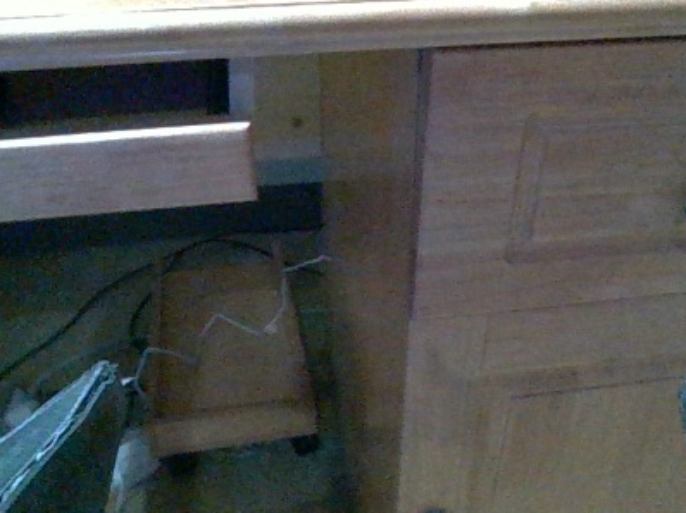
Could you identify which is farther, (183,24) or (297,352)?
(297,352)

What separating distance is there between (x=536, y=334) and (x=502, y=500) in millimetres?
196

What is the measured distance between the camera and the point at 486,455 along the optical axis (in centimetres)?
59.5

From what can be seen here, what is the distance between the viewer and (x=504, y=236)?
465 mm

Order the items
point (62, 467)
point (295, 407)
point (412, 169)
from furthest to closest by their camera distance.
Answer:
point (295, 407) > point (412, 169) > point (62, 467)

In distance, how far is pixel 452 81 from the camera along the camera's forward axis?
0.40 meters

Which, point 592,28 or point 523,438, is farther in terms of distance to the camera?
point 523,438

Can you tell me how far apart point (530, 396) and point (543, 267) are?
0.430 feet

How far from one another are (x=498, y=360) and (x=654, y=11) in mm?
272

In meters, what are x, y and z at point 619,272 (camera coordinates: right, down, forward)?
(0.202, 0.012, 0.500)

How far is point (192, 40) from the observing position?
14.00 inches

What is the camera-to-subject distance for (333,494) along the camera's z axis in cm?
96.2

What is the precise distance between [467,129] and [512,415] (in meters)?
0.27

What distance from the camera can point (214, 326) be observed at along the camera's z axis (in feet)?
3.59

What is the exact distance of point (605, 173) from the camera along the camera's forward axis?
17.62 inches

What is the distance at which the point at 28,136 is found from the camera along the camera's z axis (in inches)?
14.04

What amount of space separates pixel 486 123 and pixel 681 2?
126 millimetres

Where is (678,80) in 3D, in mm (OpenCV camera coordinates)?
(206, -109, 418)

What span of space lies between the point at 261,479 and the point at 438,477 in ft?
1.48

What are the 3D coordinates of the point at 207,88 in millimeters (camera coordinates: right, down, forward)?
(-77, -96, 389)

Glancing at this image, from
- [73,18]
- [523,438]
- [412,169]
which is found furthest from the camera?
[523,438]

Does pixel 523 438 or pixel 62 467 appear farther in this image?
pixel 523 438

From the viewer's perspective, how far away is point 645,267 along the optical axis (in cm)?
50.1
